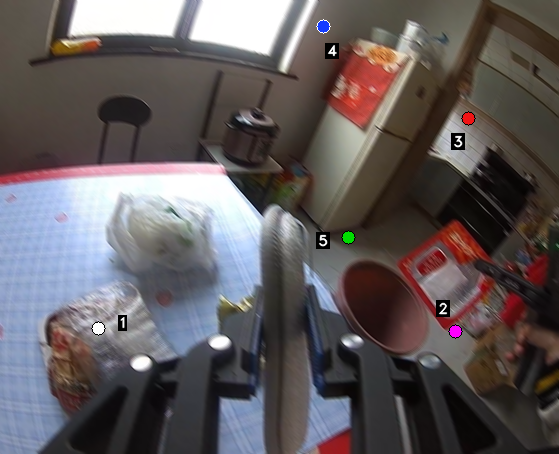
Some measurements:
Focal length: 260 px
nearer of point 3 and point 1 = point 1
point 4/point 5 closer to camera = point 4
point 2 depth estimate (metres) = 1.6
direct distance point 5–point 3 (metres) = 2.8
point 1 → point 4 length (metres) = 1.8
